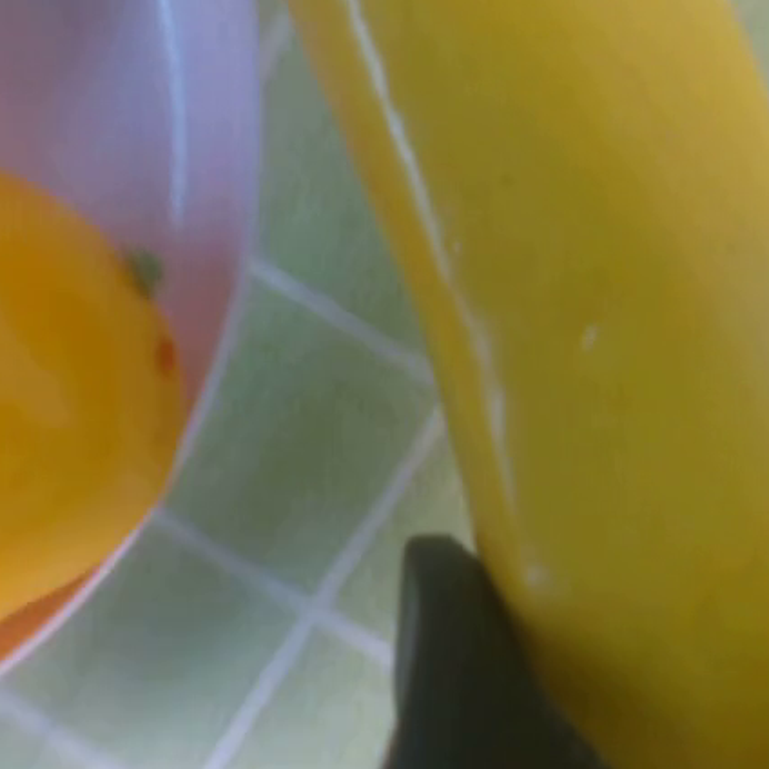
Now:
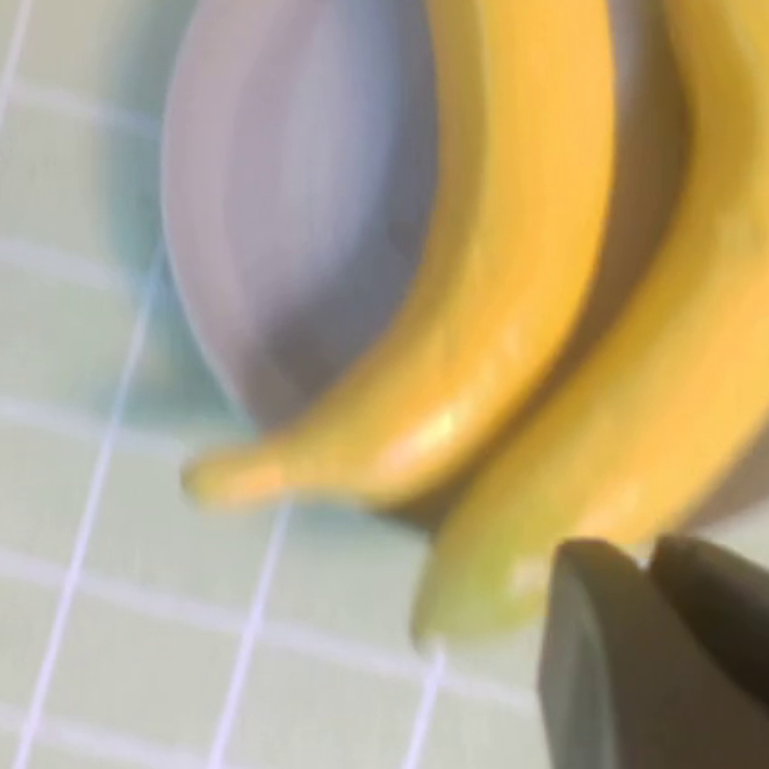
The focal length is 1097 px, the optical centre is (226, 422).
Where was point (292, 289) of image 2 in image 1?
out of view
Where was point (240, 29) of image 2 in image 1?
out of view
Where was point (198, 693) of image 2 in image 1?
out of view
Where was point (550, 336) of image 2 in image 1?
out of view
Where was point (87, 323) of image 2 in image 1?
out of view
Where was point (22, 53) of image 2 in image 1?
out of view
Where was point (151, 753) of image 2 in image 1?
out of view
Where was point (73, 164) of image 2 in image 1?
out of view
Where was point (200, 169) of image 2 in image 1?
out of view
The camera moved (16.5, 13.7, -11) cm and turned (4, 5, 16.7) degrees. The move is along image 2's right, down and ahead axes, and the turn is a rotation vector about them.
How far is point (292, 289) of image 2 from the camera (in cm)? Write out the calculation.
Same point in image 1: out of view, so can't triangulate
Estimated depth ≈ 28.3 cm
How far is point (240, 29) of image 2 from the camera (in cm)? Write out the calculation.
Same point in image 1: out of view, so can't triangulate
Estimated depth ≈ 28.0 cm
